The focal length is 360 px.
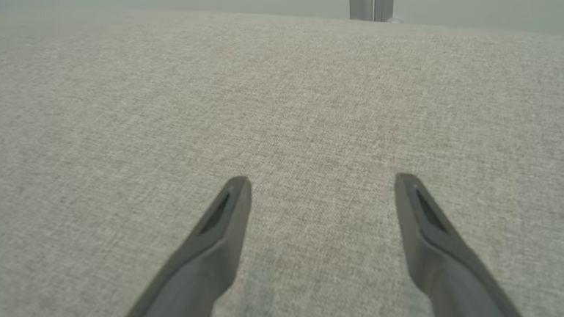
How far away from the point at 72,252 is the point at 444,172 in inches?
5.65

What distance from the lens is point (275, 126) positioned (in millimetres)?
174

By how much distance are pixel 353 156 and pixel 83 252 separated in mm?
109

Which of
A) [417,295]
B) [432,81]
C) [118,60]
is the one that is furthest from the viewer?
[118,60]

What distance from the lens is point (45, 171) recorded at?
0.571 feet

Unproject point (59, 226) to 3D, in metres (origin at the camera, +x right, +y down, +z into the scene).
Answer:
(-0.087, 0.027, 0.147)

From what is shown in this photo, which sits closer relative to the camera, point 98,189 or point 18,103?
point 98,189

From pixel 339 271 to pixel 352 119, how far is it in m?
0.081

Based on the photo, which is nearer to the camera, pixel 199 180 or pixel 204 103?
pixel 199 180

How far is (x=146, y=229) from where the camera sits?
5.46 inches

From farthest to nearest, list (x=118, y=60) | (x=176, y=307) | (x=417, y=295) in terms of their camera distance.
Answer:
(x=118, y=60) → (x=417, y=295) → (x=176, y=307)

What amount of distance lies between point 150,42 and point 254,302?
0.756ft

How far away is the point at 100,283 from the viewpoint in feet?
0.410

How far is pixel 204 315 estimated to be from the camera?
75mm

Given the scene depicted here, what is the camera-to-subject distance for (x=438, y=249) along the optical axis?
7.8cm

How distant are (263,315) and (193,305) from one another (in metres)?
0.043

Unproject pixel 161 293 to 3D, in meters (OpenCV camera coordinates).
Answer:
(-0.023, 0.026, 0.071)

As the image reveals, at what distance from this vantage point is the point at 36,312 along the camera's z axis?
12.1cm

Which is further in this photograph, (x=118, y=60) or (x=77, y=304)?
(x=118, y=60)

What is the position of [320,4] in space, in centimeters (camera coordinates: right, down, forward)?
(6.7, -26.6, 61.9)

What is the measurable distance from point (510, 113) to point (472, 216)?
0.232ft

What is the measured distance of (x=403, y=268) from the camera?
112 millimetres

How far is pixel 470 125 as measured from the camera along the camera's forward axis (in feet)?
0.521
